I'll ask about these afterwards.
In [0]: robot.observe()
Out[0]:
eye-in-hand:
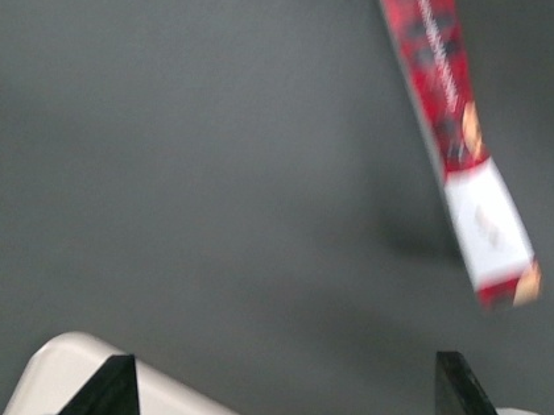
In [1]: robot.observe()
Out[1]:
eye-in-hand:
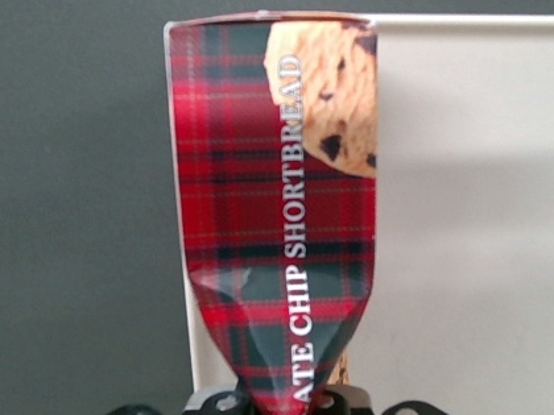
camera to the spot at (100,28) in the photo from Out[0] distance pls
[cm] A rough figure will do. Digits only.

40

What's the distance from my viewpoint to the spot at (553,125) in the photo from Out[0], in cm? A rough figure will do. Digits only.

37

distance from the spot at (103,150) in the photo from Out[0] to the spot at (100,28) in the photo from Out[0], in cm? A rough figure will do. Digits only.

10

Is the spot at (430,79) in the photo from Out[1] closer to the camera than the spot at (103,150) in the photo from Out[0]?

yes

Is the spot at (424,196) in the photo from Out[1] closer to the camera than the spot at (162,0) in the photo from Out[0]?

yes

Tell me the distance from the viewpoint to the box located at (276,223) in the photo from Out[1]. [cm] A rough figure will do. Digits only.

11

